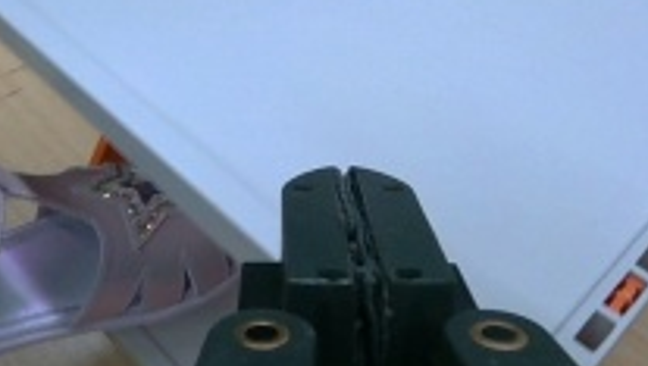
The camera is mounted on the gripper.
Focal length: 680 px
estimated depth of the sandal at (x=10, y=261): 24.2 cm
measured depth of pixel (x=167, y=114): 17.4 cm
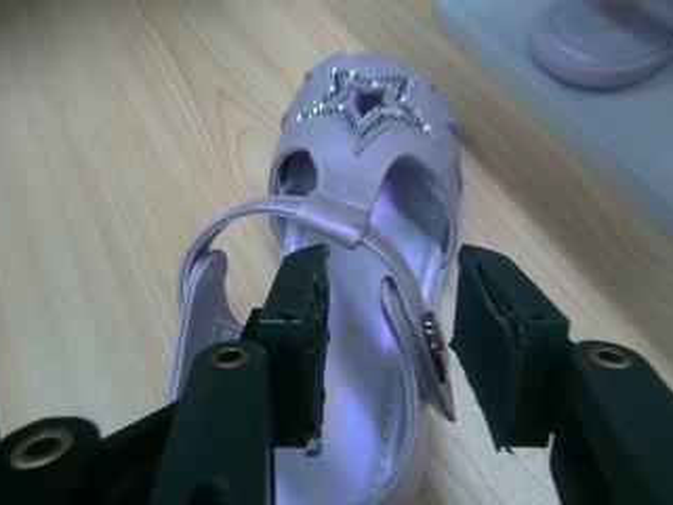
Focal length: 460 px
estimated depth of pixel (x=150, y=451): 6.4 cm
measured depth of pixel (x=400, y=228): 15.8 cm
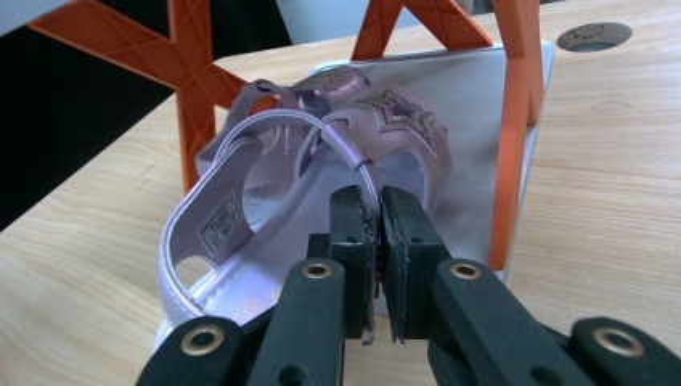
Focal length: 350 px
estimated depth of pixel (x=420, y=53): 33.8 cm
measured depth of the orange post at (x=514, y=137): 14.4 cm
